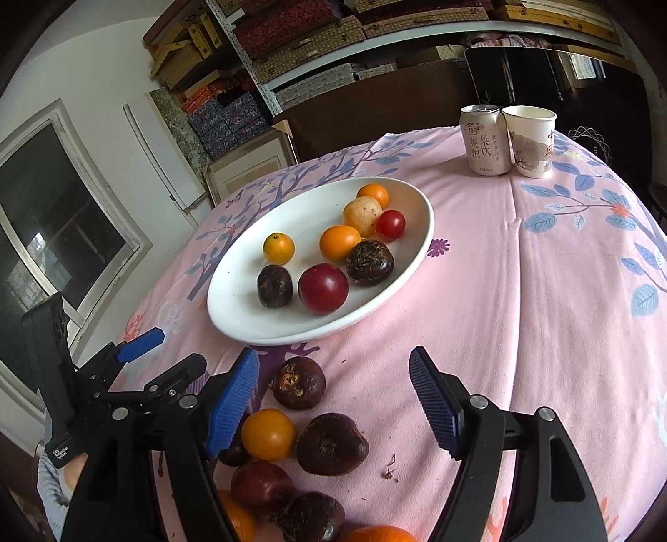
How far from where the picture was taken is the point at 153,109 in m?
0.96

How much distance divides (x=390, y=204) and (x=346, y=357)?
18.3 cm

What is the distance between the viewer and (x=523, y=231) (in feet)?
0.63

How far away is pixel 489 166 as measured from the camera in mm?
262

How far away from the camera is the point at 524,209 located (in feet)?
0.68

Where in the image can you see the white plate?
(421, 233)

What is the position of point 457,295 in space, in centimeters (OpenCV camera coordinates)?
(9.6, 0.9, 18.5)

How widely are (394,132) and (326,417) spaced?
1.12 meters

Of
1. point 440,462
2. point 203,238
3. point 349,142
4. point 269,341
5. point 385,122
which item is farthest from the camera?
point 349,142

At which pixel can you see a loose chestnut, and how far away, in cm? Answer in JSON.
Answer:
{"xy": [298, 382], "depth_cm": 16.8}

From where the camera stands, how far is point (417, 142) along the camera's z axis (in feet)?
1.38

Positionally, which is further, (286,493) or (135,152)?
(135,152)

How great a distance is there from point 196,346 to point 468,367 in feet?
0.94

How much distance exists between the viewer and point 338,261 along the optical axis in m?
0.25

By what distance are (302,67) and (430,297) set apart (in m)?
1.19

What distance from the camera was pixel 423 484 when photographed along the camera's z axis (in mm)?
106

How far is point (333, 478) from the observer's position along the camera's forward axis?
0.13m

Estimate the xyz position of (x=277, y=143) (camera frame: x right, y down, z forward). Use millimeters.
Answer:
(-284, -686, 1097)

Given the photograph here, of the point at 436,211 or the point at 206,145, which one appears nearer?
the point at 436,211
